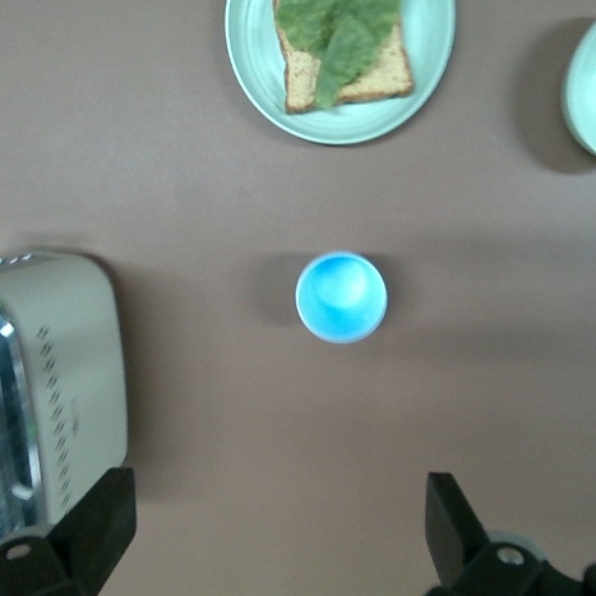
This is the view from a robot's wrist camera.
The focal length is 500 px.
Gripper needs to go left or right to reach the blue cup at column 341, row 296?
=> right
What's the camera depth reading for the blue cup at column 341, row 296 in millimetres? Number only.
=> 497
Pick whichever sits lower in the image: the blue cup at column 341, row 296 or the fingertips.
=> the fingertips
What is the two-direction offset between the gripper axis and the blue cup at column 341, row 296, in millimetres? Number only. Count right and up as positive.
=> [38, 48]
